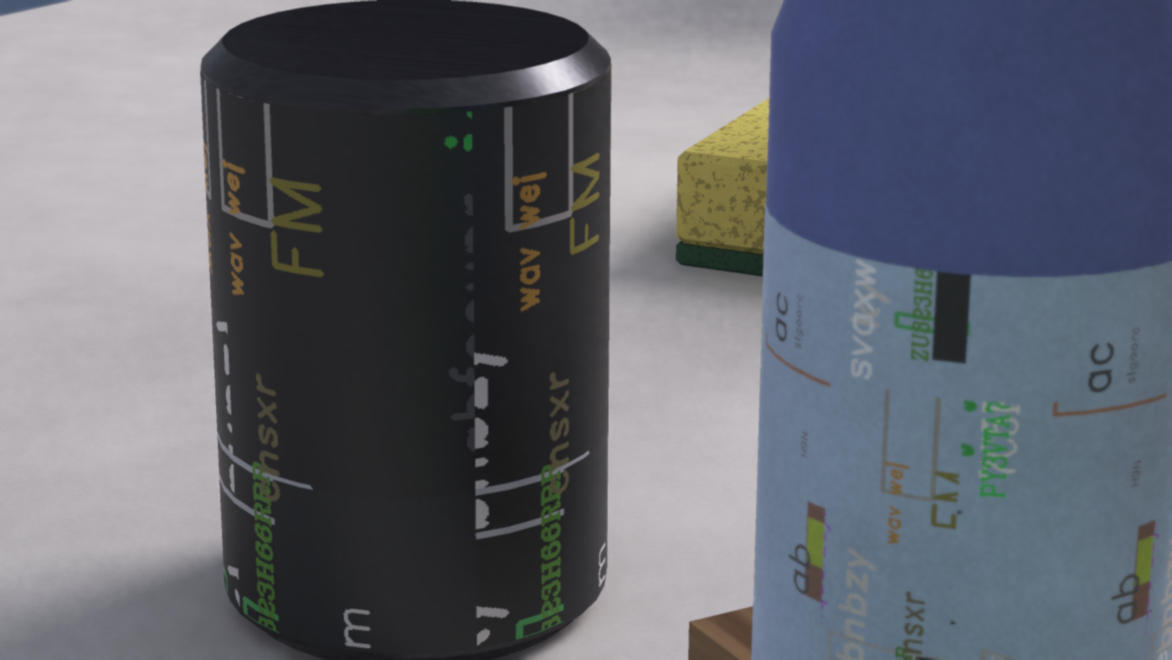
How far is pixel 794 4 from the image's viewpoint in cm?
31.6

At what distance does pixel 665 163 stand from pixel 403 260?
0.363 m

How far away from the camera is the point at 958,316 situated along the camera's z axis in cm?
30.5

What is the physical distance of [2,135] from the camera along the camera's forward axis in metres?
0.809

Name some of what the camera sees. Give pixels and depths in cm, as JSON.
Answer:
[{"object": "can", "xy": [410, 324], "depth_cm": 42.8}]

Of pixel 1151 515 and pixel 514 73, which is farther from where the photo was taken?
pixel 514 73

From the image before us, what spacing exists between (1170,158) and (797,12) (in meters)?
0.050

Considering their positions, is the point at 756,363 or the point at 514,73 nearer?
the point at 514,73

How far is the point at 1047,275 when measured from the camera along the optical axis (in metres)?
0.302

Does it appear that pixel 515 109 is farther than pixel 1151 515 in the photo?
Yes

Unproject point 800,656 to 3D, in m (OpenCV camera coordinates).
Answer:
(0.029, 0.044, 0.333)

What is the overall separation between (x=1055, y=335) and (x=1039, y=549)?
2.9cm

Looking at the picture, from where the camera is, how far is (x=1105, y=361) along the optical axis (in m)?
0.308

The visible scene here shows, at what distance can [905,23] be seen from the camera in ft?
0.981

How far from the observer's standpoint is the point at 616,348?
2.028 ft

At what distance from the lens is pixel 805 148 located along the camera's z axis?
0.313 m

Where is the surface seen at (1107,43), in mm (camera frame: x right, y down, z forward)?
(62, -34, 295)
